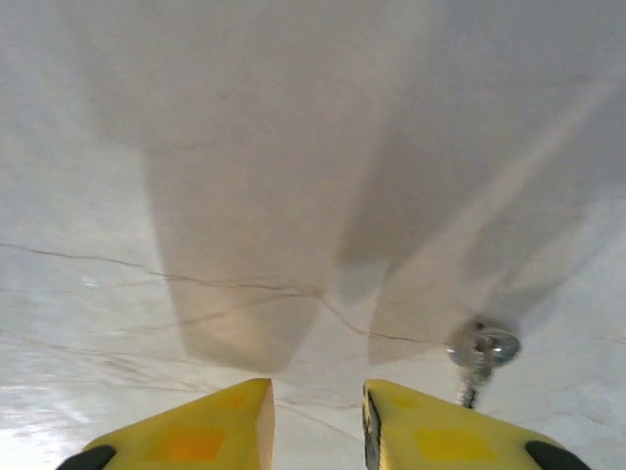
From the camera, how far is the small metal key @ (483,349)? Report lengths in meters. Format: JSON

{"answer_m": 0.098}

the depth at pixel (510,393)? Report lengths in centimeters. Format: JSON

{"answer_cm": 10.8}

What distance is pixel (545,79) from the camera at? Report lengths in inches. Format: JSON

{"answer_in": 2.7}

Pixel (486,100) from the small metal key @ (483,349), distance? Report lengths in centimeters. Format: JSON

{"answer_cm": 5.8}

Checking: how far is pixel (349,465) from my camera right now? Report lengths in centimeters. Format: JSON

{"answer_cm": 12.2}

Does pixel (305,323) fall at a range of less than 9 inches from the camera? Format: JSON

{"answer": true}

